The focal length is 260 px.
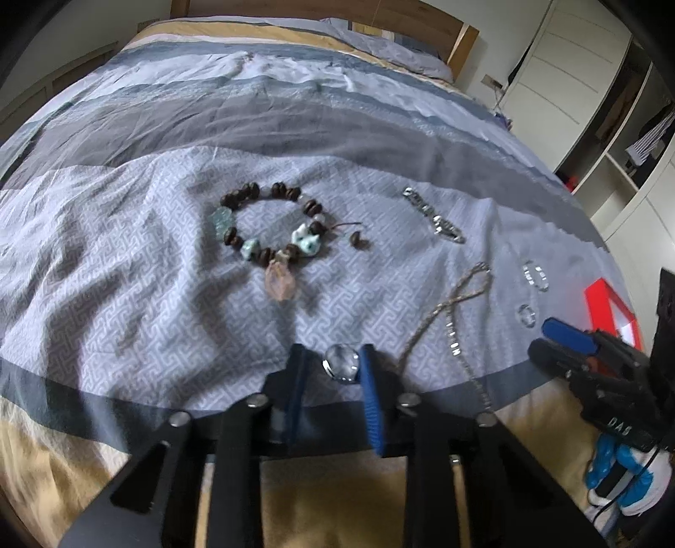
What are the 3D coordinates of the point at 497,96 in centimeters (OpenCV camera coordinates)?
(122.3, -140.9, 126.5)

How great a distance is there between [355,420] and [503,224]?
253 mm

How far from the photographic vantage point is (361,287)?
136 millimetres

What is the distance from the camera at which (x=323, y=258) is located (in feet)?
0.462

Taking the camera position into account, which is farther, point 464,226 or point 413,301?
point 464,226

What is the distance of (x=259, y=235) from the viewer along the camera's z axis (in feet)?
0.445

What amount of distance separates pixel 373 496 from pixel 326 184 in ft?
0.621

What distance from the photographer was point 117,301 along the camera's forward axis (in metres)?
0.095

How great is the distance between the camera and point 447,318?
0.142 m

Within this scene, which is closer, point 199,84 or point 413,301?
point 413,301

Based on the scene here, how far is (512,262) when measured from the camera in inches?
8.00

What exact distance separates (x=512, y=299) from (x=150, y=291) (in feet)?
0.808

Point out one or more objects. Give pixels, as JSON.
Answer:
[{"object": "small clear-stoned ring", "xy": [341, 363]}]

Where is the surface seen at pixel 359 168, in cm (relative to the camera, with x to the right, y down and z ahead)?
(2.1, -9.7, 20.1)

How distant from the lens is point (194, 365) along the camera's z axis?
95 millimetres

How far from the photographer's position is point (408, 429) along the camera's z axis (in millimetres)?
68

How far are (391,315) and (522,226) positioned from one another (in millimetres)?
248
